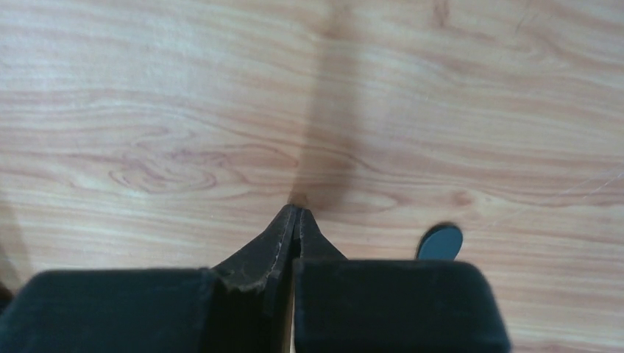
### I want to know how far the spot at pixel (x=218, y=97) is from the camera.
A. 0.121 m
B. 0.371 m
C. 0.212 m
A.

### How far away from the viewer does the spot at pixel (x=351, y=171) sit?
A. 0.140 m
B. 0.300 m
A.

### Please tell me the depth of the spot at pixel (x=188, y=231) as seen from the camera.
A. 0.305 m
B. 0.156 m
B.

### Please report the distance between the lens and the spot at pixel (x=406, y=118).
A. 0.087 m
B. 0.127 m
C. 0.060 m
B.

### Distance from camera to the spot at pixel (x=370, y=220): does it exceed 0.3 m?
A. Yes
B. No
B.

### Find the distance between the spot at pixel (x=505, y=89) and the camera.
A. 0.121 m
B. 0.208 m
A.

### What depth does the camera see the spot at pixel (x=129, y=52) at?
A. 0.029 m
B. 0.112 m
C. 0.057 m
B.

